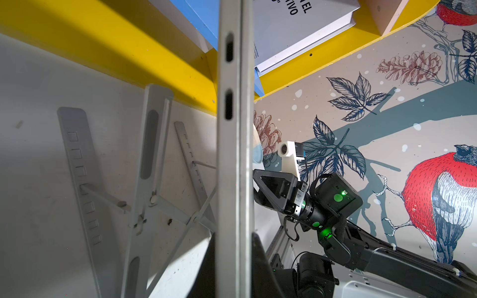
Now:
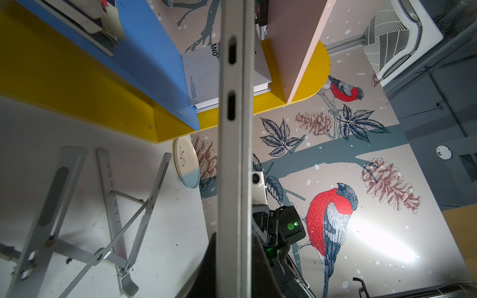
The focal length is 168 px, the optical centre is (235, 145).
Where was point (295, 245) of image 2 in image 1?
[387, 225]
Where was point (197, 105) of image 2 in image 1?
[260, 66]
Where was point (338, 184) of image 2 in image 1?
[457, 146]
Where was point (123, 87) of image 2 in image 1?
[186, 61]
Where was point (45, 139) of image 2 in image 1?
[135, 111]
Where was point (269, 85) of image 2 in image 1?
[353, 16]
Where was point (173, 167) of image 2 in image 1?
hidden
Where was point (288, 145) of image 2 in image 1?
[369, 105]
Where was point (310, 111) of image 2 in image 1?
[403, 54]
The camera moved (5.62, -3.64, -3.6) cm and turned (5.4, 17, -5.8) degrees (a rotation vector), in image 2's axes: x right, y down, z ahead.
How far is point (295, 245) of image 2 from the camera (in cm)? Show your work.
Match in image 1: (387, 225)
Lens distortion: small, but non-square pixels can throw off triangulation
Depth ~ 72.5 cm
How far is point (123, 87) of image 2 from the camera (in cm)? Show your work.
Match in image 1: (186, 61)
Lens distortion: small, but non-square pixels can throw off triangulation
Depth ~ 40.3 cm
